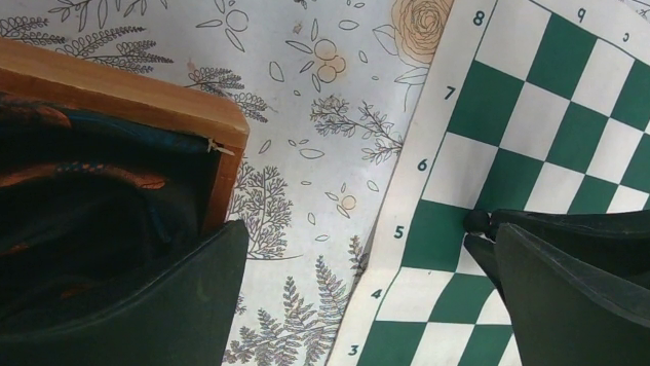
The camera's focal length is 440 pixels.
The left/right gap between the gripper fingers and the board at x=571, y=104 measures 112 millimeters right.
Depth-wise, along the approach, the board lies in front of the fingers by 110 millimeters.
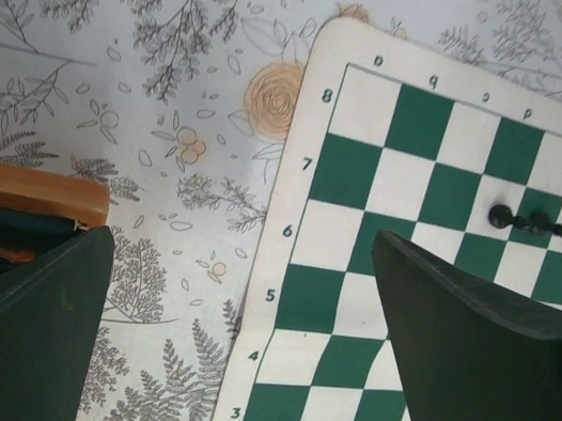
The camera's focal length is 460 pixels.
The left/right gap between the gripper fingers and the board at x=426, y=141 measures 103 millimeters right.
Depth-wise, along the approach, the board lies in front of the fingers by 105 millimeters.
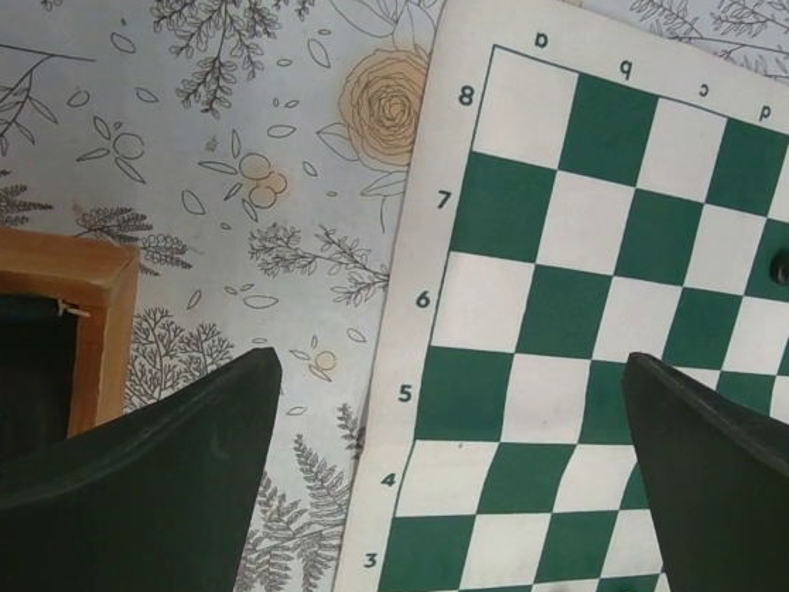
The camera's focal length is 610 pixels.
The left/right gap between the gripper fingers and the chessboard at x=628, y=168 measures 69 millimeters right.
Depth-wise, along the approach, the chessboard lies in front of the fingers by 111 millimeters.
